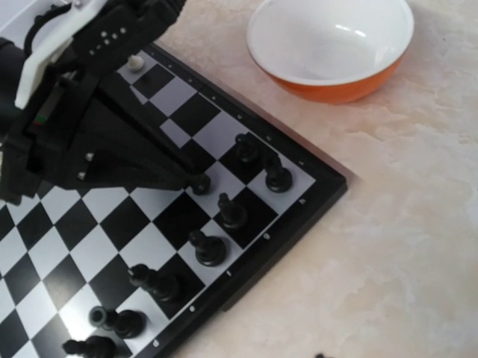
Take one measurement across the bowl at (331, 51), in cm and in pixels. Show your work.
Real size ≈ 10.3 cm
Opposite edges: (249, 51), (405, 51)
Size in pixels = 405 - 249 = 156 px
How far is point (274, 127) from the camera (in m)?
0.270
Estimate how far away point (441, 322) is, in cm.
19.5
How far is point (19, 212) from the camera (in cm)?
30.3
